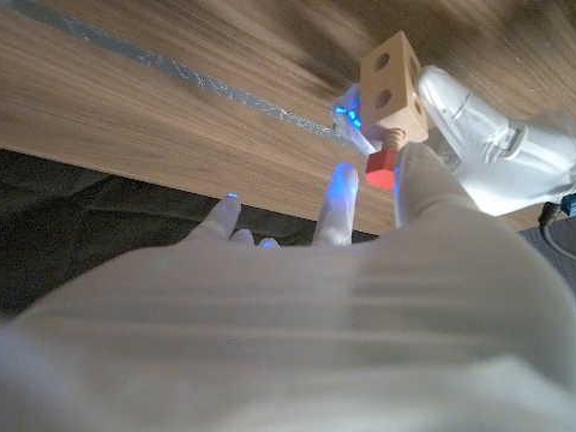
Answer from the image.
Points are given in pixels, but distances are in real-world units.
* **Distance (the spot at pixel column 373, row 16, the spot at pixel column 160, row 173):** 15.0 inches
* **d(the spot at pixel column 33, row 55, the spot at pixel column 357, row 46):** 12.5 inches
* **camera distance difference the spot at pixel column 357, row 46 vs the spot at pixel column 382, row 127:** 4.3 inches
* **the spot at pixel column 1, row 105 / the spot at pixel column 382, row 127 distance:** 17.1 inches
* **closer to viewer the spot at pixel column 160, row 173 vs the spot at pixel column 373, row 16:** the spot at pixel column 373, row 16
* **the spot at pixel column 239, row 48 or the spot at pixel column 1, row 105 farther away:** the spot at pixel column 1, row 105
